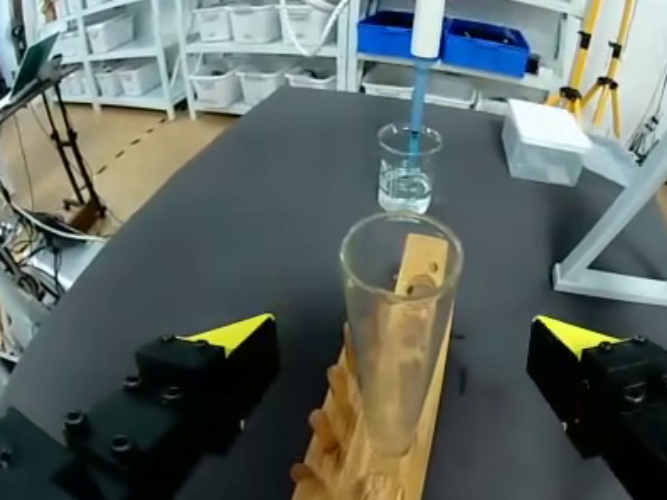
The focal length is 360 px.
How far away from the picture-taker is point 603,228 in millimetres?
232

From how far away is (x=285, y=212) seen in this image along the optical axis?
0.39 m

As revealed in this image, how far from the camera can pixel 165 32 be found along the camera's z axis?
2.25 m

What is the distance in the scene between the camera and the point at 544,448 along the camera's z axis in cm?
19.1

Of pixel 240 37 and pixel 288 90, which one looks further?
pixel 240 37

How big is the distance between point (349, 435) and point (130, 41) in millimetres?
3433

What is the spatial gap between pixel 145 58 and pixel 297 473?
10.879 feet

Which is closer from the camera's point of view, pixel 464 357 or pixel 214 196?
pixel 464 357

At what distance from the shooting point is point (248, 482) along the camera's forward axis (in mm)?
199

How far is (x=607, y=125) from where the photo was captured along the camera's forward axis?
166.6cm

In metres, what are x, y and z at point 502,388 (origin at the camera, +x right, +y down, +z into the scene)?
(0.120, 0.109, 0.232)

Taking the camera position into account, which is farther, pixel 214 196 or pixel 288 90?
pixel 288 90

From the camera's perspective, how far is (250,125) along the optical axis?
0.54 metres

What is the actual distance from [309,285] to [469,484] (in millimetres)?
209

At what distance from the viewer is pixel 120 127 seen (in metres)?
2.35

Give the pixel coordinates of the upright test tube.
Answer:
[400, 317]

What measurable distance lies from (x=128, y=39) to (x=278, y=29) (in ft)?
5.67

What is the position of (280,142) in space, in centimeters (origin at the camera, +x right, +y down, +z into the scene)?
(-8.1, -15.4, 50.1)
